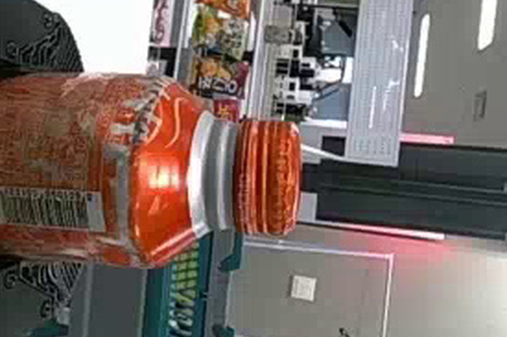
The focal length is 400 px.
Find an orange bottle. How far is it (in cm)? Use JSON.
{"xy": [61, 166], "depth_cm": 12.2}
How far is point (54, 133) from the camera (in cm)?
12.5
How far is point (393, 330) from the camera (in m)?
2.137
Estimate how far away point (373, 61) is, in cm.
150.1
